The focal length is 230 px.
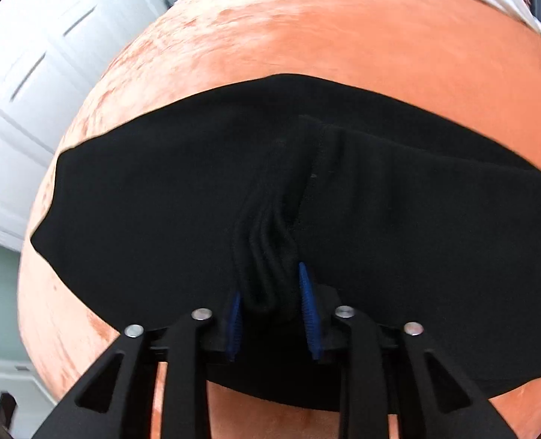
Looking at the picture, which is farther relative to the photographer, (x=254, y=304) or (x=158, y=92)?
(x=158, y=92)

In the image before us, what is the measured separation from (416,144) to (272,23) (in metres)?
0.278

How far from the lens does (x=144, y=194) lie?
0.160 metres

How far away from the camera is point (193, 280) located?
5.11 inches

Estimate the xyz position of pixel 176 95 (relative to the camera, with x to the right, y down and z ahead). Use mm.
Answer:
(-110, -144, 224)

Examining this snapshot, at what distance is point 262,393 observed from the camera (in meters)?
0.102

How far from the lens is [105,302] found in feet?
0.469

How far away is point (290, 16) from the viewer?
0.794 ft

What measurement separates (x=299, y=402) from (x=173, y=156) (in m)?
0.186

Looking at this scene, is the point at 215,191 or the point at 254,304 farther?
the point at 215,191

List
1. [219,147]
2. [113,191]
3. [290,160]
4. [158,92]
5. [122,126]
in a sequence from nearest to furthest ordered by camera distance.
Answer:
[290,160], [219,147], [113,191], [122,126], [158,92]

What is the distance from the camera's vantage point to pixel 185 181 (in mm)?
153

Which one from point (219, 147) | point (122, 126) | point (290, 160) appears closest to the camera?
point (290, 160)

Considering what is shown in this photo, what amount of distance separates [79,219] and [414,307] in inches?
11.38

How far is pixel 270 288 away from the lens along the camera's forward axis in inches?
4.35

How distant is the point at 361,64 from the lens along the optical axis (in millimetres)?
175

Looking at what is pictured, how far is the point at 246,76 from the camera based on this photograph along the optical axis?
0.668 ft

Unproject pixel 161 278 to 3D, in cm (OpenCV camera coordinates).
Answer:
(-7.1, 3.9, 13.6)

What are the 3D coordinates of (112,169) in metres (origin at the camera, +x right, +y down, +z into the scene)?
(-0.153, -0.047, 0.181)

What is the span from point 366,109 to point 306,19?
225mm

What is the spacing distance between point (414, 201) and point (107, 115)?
0.394 m

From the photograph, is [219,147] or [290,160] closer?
[290,160]
